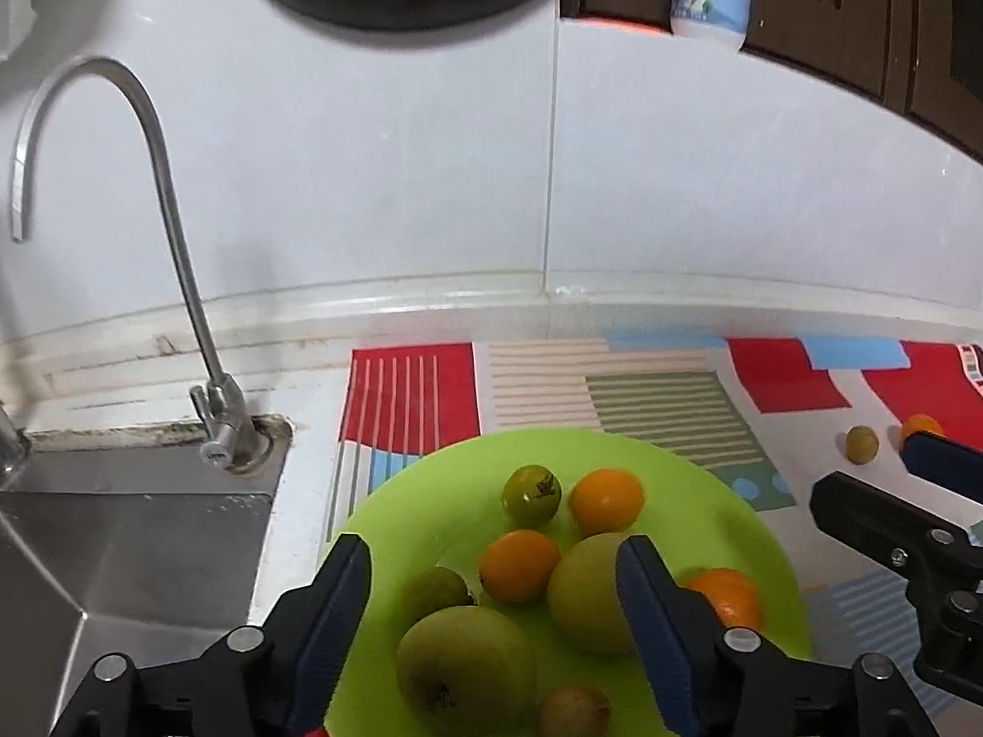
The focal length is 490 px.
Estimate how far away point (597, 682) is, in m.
0.181
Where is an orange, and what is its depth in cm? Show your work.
Position in the image: (608, 497)
Endpoints: (569, 505), (643, 495)
Apparent size = sqrt((643 - 569)**2 + (505 - 495)**2) = 75 px
True size ~ 3.7 cm
Distance from the camera = focal length * true size / apparent size = 490 * 3.7 / 75 = 24.2 cm
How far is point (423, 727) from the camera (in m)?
0.159
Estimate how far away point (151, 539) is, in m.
0.258
